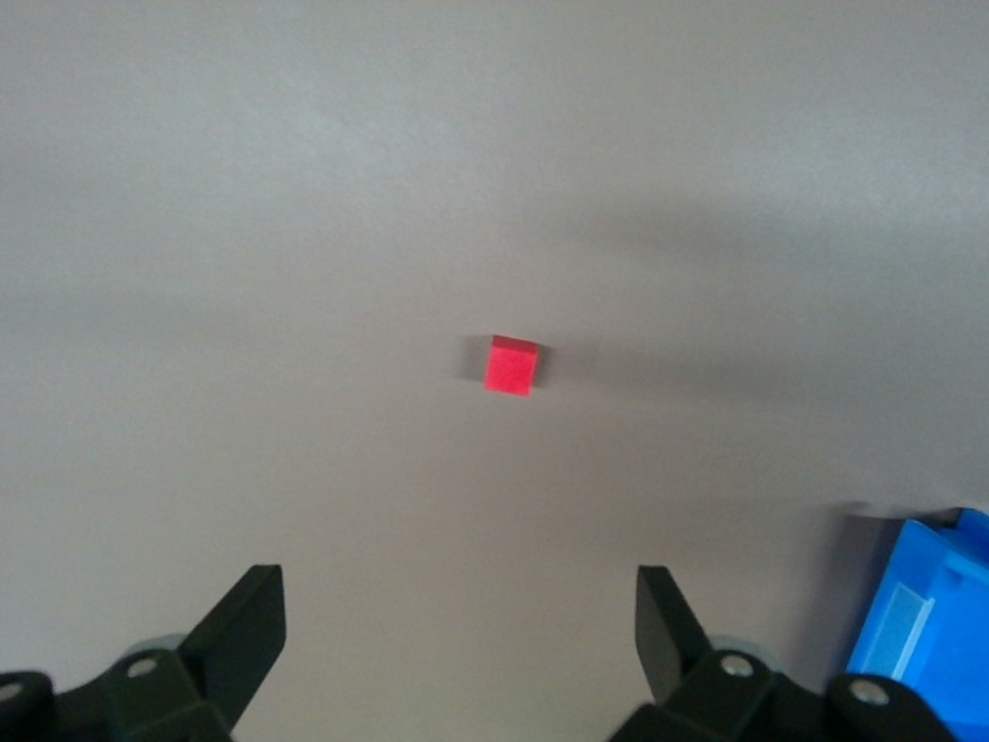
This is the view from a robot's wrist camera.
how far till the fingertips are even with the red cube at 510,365 29 cm along the approach axis.
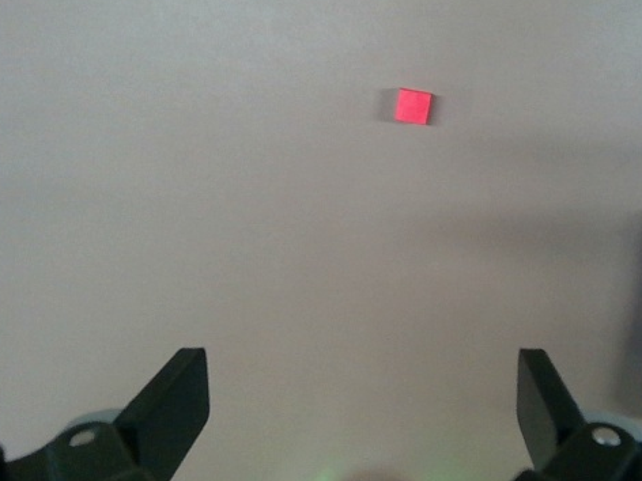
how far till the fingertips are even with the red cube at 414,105 42 cm along the approach axis.
